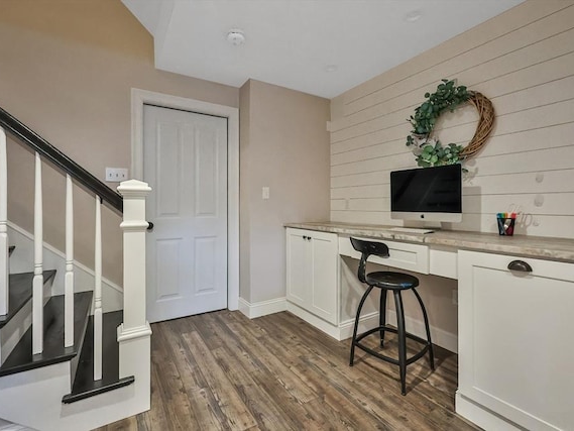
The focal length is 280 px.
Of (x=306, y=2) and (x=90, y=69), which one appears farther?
(x=90, y=69)

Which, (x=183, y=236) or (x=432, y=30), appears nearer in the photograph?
(x=432, y=30)

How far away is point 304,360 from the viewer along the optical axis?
1983 mm

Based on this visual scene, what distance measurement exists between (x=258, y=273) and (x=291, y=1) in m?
2.18

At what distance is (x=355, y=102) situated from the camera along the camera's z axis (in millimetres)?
2924

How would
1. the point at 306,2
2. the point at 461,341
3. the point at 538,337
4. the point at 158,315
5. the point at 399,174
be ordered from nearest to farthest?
the point at 538,337, the point at 461,341, the point at 306,2, the point at 399,174, the point at 158,315

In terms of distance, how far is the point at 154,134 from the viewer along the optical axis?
8.45 ft

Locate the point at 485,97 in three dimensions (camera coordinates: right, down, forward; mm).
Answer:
(1345, -799, 1911)

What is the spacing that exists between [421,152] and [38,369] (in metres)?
2.73

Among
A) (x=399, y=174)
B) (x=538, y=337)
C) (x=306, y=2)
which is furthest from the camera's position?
(x=399, y=174)

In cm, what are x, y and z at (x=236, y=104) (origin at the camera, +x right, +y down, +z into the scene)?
(-53, -115, 291)

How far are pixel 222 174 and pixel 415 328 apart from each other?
7.54 ft

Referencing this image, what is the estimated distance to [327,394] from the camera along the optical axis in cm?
163

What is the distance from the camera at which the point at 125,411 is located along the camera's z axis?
144 cm

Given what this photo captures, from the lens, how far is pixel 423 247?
1645 millimetres

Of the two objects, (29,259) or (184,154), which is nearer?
(29,259)

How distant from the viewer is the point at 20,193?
2.05 metres

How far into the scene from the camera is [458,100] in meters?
2.03

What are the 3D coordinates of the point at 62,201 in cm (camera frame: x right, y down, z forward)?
(-175, -11, 217)

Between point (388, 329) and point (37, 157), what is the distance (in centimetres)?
233

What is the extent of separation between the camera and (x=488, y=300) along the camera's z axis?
4.42 feet

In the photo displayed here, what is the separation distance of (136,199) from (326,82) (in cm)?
220

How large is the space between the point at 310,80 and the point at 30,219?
2.63 metres
